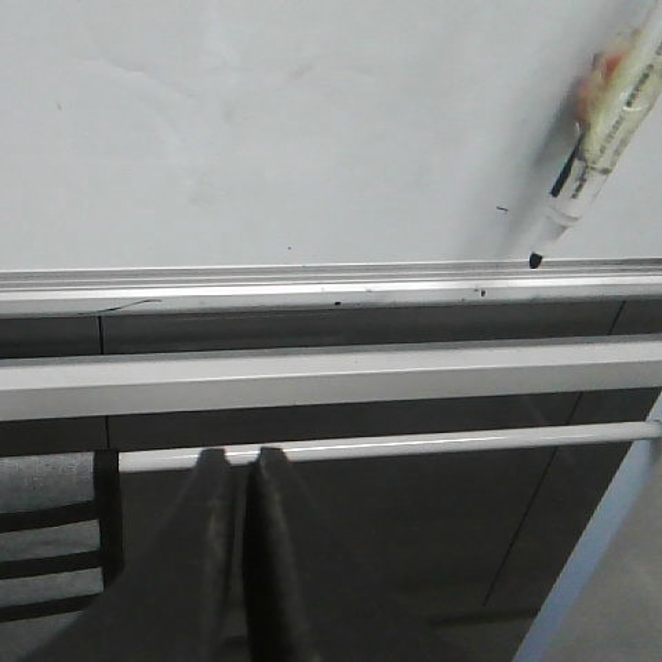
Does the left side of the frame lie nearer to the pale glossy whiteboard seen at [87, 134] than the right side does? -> yes
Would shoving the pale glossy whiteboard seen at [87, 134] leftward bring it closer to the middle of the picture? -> no
